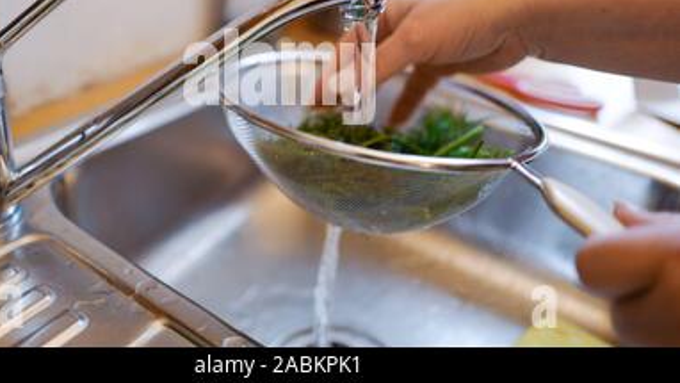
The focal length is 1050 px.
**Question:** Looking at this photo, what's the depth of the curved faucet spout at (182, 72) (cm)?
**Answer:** 63.9 cm

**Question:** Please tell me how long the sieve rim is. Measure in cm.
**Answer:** 20.7 cm

